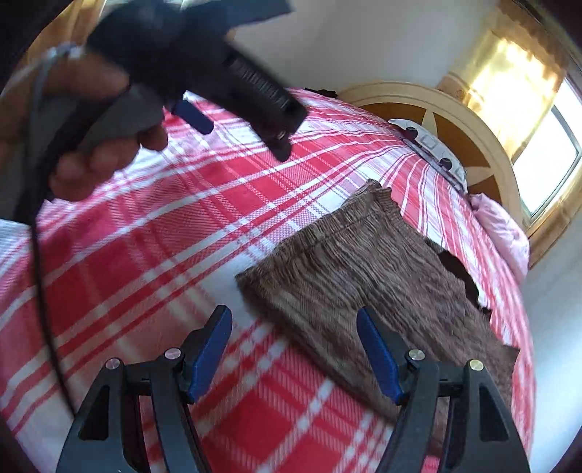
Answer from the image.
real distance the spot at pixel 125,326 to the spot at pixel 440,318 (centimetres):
26.8
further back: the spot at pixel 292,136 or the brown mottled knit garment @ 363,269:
spot at pixel 292,136
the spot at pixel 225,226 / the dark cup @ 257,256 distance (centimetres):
Not in this picture
